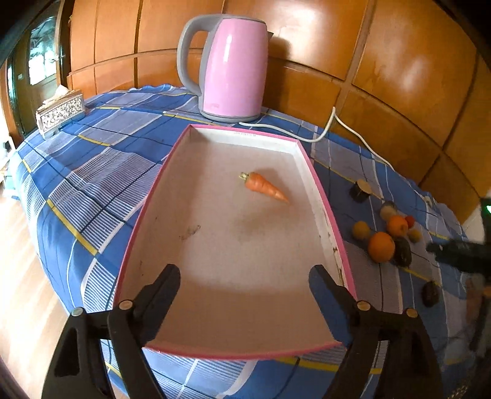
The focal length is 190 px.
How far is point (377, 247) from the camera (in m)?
0.187
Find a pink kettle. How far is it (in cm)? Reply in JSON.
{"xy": [233, 67], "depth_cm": 27.9}
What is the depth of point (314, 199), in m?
0.224
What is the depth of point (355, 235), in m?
0.212
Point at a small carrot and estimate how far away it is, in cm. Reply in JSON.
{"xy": [264, 187], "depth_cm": 22.1}
